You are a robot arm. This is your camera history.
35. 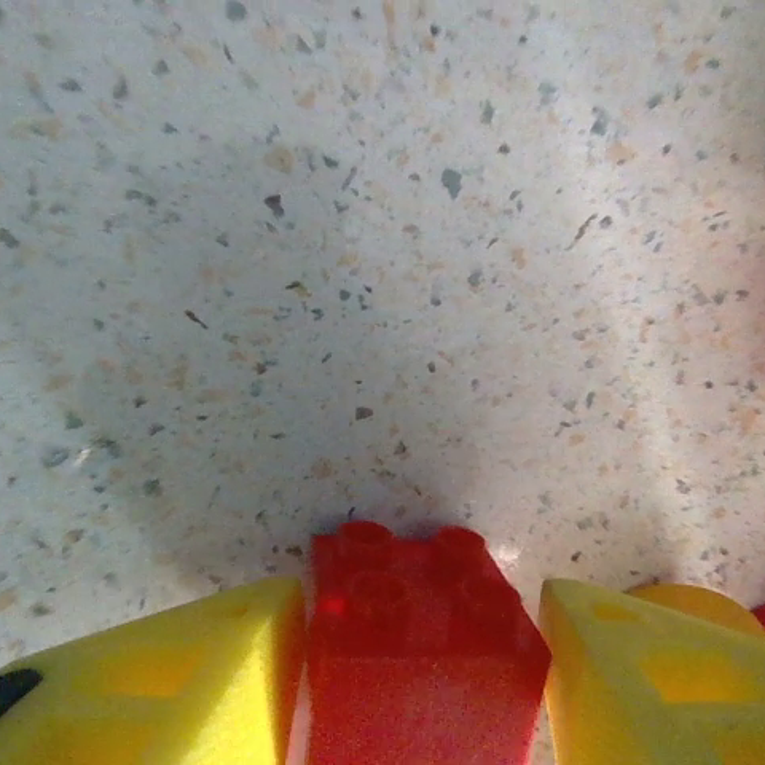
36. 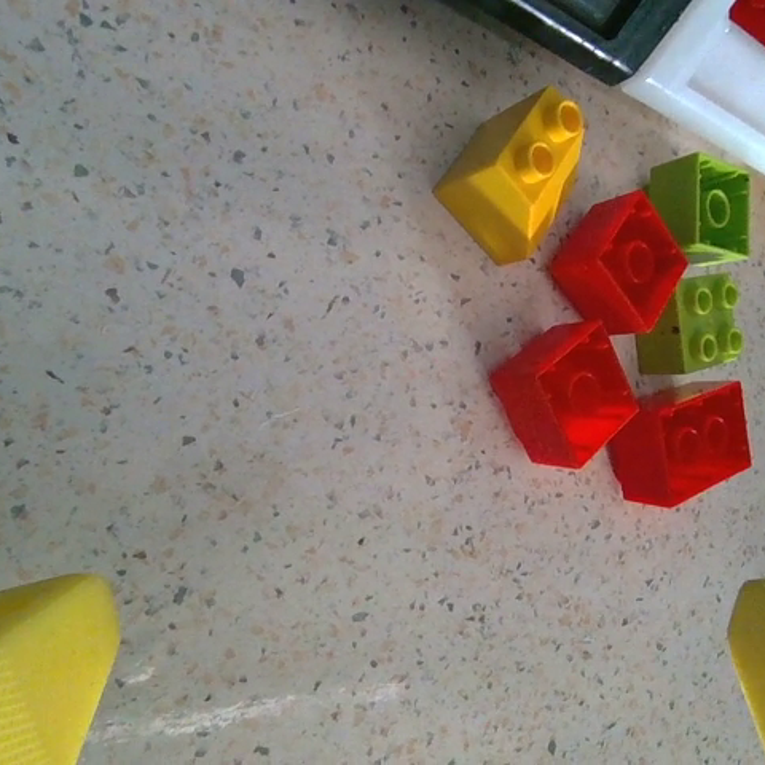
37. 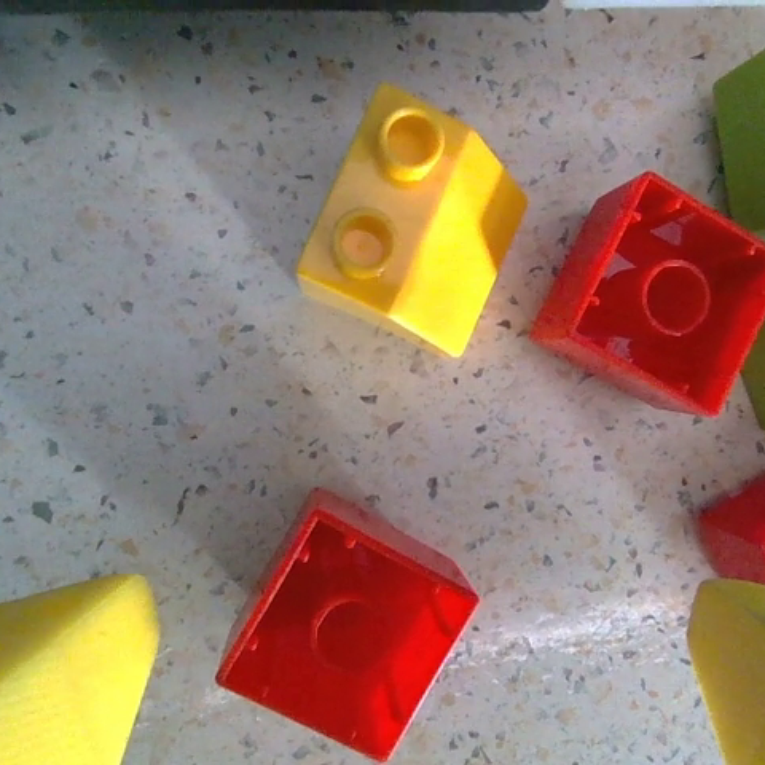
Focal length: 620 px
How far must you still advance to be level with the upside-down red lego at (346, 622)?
10 mm
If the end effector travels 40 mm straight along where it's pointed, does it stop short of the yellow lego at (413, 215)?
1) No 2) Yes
1)
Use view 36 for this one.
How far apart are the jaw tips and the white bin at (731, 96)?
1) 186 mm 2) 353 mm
1)
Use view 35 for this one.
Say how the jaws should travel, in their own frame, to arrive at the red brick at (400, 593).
3 mm left, 7 mm up and 4 mm back
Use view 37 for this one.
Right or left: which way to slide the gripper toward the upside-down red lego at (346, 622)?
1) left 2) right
1)
